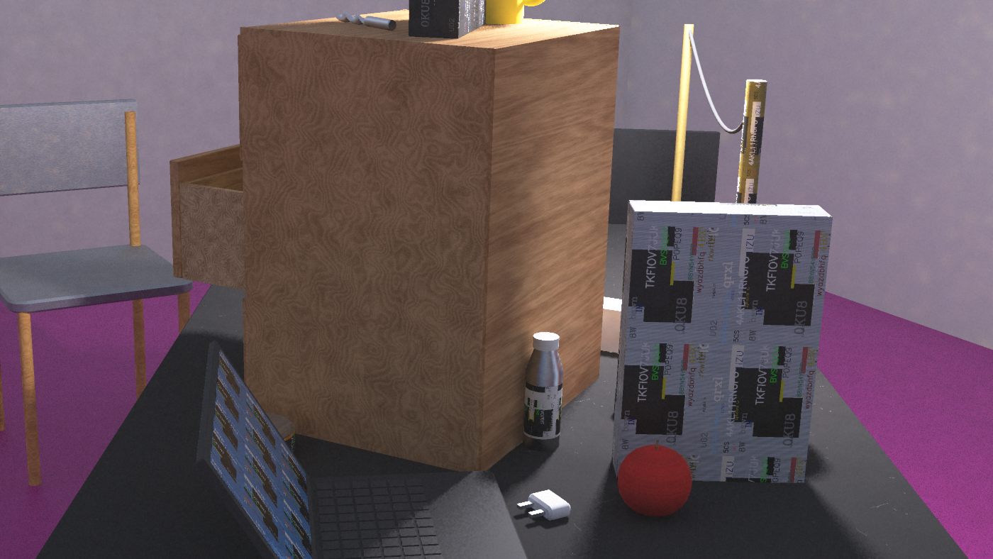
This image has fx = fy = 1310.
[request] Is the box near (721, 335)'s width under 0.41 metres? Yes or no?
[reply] Yes
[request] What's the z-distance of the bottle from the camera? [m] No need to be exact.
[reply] 1.5 metres
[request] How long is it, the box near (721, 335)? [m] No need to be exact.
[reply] 0.3 metres
